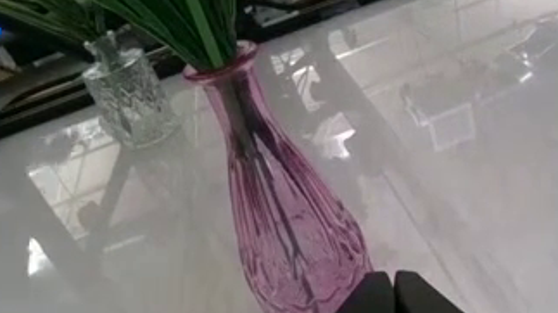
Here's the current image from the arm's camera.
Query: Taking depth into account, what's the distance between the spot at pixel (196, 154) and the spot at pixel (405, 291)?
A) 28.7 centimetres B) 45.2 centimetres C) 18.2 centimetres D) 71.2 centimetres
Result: B
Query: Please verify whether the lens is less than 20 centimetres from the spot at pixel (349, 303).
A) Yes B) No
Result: A
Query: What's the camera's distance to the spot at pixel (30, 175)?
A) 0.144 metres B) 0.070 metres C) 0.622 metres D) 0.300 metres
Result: C
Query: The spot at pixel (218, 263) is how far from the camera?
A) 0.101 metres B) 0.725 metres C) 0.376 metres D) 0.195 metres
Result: C
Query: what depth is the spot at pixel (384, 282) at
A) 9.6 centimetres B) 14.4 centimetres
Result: A
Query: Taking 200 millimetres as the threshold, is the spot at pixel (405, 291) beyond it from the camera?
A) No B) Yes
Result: A
